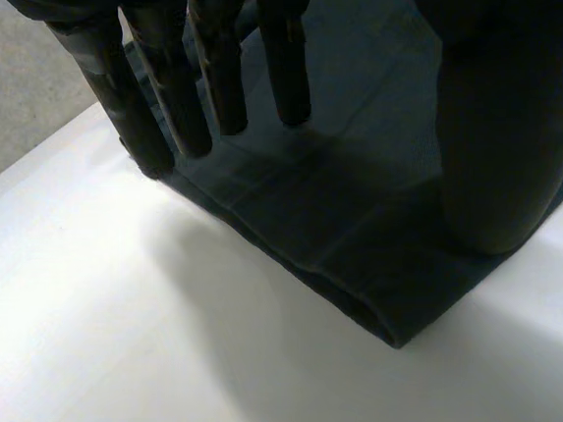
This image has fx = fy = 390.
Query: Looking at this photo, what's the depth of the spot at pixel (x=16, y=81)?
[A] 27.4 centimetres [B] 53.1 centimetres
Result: B
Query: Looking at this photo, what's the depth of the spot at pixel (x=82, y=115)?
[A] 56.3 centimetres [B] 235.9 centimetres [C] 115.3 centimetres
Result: A
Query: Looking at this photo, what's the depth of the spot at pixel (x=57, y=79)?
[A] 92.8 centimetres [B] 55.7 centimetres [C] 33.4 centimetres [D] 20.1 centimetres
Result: B
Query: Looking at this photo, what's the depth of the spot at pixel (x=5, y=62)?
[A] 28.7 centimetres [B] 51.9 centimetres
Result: B
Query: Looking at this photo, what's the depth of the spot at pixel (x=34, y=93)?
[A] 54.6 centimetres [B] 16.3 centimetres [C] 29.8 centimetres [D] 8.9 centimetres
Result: A
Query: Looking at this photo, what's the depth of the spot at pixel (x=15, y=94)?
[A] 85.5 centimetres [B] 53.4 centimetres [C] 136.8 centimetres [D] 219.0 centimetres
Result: B
